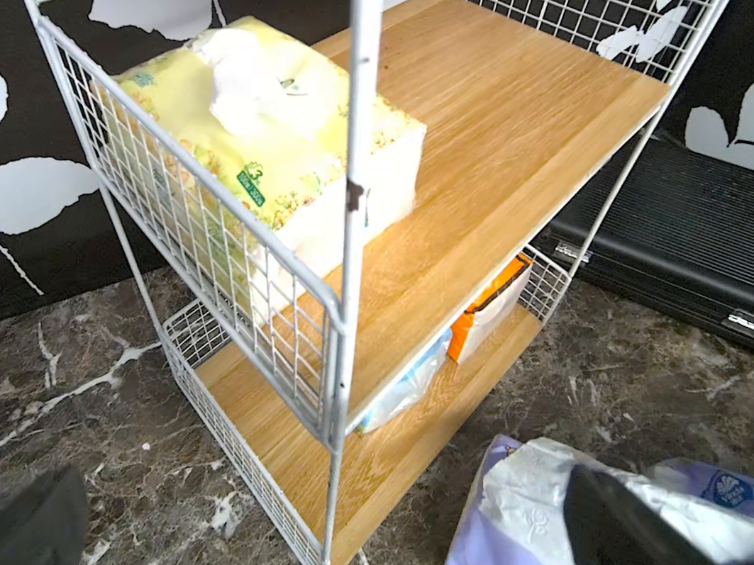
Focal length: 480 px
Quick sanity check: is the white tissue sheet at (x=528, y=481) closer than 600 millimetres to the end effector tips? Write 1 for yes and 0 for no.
1
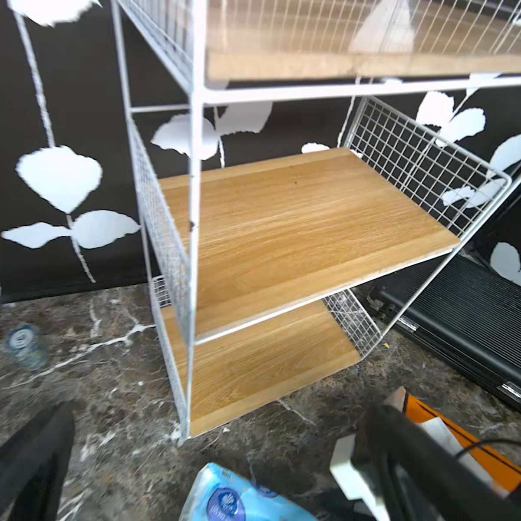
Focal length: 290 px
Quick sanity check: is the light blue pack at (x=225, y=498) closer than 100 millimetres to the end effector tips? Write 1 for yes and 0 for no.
0
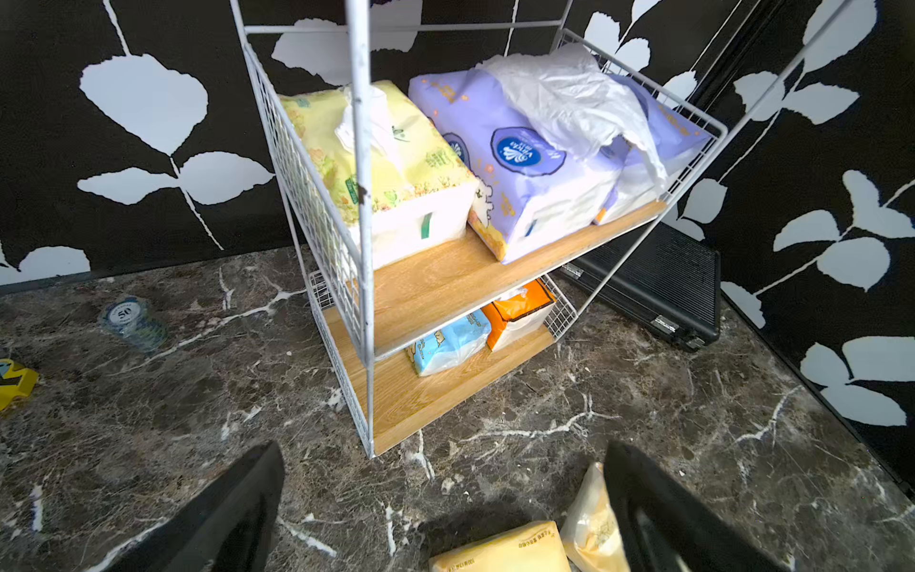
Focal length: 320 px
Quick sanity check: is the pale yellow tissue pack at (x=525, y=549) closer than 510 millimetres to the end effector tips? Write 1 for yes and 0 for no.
1
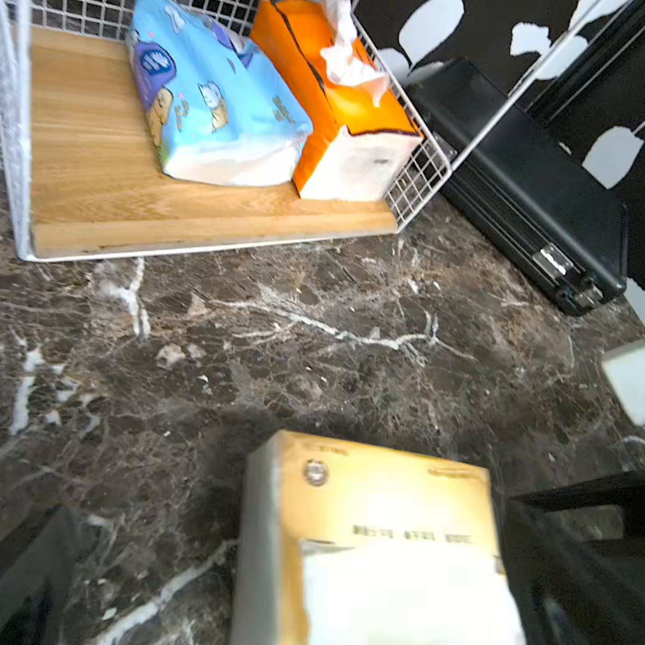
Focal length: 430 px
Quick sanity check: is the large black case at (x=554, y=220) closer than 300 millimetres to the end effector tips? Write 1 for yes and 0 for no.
0
